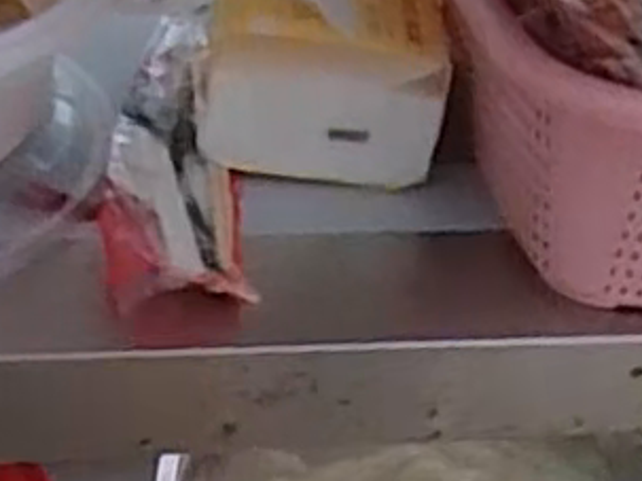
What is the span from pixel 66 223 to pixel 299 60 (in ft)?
0.336

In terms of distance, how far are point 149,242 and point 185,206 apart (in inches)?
1.29

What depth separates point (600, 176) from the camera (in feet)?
1.342

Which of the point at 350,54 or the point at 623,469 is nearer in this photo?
the point at 350,54

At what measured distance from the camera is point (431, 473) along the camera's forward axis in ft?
2.346

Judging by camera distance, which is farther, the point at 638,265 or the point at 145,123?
the point at 145,123

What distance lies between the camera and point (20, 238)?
45.1cm

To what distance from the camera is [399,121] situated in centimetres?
48.1

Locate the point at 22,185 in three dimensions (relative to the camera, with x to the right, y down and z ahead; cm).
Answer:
(-10.6, -2.0, 45.7)

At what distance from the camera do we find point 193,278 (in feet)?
1.350

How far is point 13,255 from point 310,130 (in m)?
0.117

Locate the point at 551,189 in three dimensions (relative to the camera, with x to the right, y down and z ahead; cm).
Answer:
(7.7, -1.7, 43.2)

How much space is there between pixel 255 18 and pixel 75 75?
10.6 cm

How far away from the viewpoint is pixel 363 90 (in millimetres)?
476

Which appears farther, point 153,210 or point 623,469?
point 623,469

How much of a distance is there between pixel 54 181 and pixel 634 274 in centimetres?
20.6

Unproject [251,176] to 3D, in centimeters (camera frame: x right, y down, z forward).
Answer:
(-2.7, -2.4, 49.6)

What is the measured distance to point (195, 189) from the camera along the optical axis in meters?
0.473

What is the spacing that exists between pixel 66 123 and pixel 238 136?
0.069 metres

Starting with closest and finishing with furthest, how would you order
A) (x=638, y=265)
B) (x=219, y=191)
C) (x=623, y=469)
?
1. (x=638, y=265)
2. (x=219, y=191)
3. (x=623, y=469)

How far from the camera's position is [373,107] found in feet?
1.570

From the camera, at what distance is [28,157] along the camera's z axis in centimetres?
46.2

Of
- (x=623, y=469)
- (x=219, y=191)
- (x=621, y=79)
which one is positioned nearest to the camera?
(x=621, y=79)
